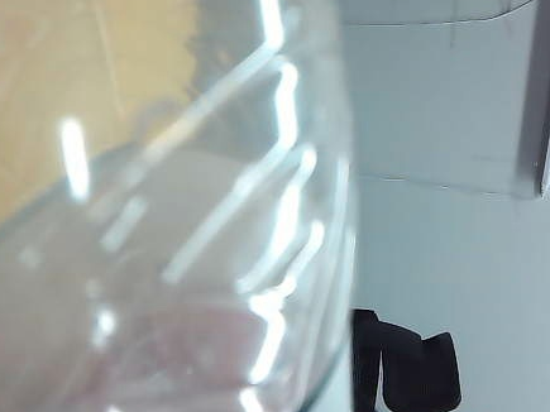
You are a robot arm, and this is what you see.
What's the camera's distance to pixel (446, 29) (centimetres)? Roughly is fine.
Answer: 156 cm
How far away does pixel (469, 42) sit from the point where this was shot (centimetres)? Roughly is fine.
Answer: 156 cm
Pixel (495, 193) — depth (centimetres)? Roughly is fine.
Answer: 163 cm
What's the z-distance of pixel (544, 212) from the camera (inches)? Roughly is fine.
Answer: 63 in
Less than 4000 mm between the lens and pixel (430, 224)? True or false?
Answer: true
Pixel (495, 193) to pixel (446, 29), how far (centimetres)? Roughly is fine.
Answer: 47 cm
